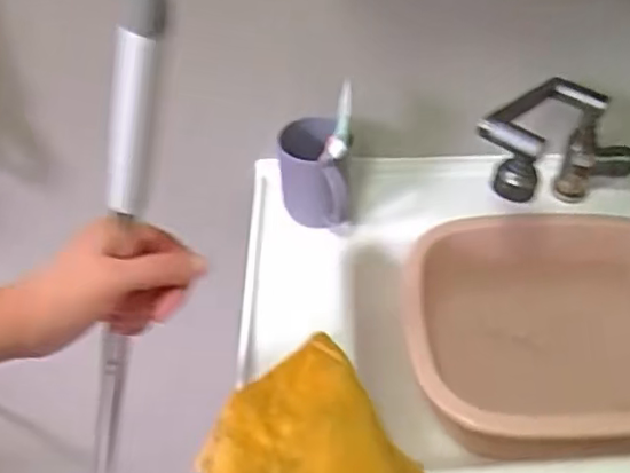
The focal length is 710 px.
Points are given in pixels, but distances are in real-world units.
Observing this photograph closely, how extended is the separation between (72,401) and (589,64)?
0.989 metres

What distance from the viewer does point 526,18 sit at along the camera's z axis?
2.343 feet

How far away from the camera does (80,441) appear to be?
1.339 meters

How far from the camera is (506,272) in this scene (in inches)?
32.96

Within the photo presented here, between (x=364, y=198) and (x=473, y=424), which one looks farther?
(x=364, y=198)

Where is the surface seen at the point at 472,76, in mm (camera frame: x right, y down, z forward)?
(185, -189, 811)

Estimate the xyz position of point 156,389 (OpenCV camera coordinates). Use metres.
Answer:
(-0.259, 0.254, 1.299)

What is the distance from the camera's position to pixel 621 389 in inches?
30.68

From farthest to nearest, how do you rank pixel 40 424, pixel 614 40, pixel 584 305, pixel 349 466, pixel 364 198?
pixel 40 424 → pixel 364 198 → pixel 584 305 → pixel 614 40 → pixel 349 466

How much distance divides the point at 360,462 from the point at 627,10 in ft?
1.720

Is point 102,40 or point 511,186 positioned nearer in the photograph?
point 511,186

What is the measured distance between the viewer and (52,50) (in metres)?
0.829

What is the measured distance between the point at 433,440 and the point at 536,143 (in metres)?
0.346

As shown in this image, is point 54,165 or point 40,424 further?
point 40,424

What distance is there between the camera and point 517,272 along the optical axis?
83.7 centimetres

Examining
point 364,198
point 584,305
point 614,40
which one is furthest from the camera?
point 364,198

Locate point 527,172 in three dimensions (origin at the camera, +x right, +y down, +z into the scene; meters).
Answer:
(0.207, -0.062, 0.673)

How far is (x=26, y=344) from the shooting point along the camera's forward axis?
48.1cm

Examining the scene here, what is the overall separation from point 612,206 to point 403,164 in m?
0.269

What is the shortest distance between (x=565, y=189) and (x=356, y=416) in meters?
0.395

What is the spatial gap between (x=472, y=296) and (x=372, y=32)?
0.326 metres

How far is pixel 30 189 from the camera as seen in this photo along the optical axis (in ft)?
3.336

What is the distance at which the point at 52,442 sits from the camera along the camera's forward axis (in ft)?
4.434
